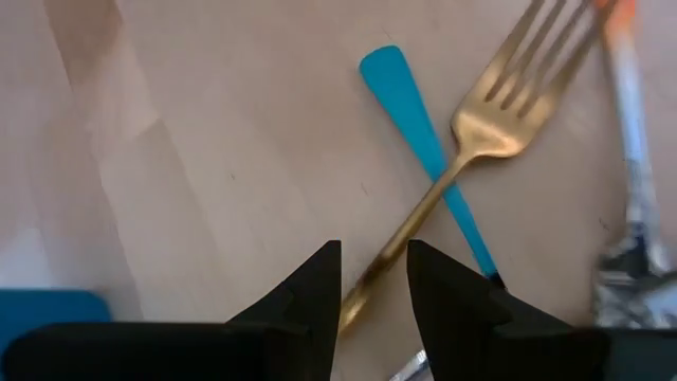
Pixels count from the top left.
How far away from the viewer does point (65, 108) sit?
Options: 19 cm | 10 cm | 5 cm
19 cm
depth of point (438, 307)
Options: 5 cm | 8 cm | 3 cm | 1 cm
8 cm
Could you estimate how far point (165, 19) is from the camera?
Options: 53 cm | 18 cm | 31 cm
18 cm
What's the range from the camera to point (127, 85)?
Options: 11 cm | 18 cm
18 cm
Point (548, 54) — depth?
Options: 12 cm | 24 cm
12 cm
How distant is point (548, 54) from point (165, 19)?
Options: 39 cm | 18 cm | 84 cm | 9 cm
18 cm
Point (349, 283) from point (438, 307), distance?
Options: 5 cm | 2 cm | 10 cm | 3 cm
5 cm
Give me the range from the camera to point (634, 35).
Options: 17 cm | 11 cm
11 cm
